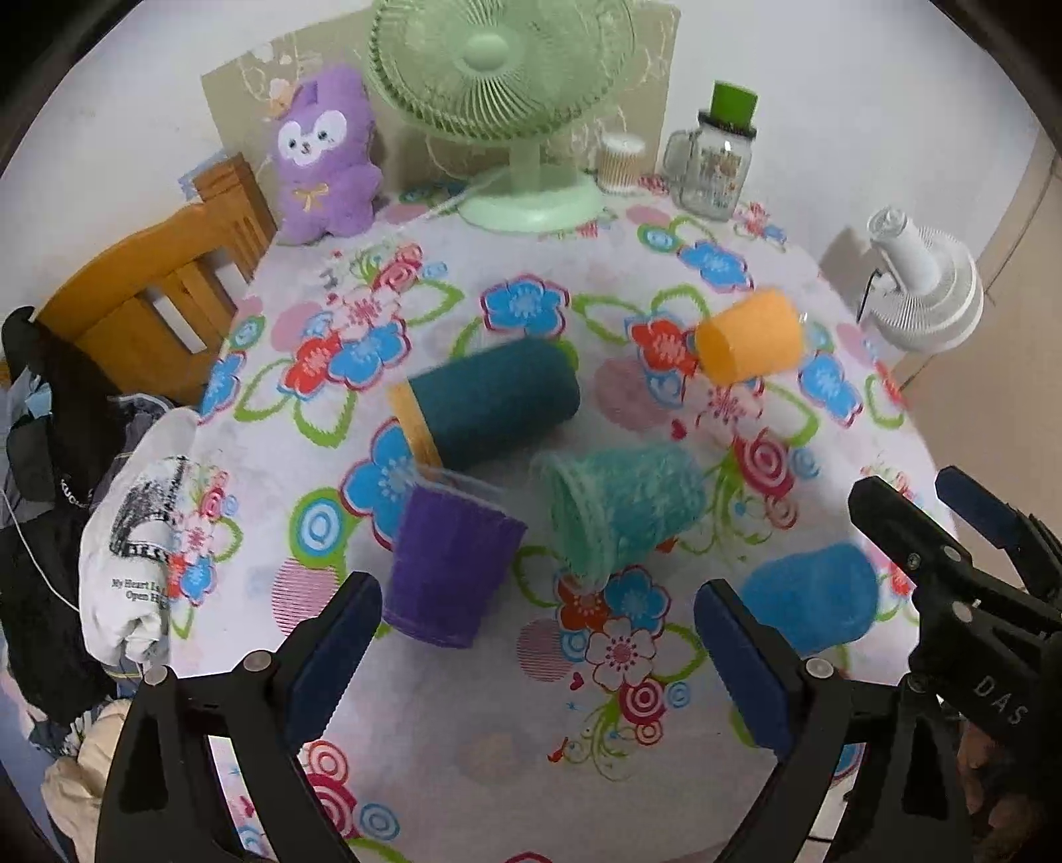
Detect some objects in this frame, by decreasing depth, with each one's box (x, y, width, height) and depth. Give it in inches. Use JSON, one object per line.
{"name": "cotton swab container", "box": [597, 133, 49, 62], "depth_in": 15.3}
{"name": "glass mason jar mug", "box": [663, 112, 94, 109], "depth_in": 14.1}
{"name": "orange cup", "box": [694, 289, 112, 97], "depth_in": 10.0}
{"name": "teal plastic cup", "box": [533, 443, 174, 150], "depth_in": 7.3}
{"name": "purple plastic cup", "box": [383, 475, 144, 173], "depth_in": 7.2}
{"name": "blue cup", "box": [739, 542, 139, 115], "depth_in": 6.1}

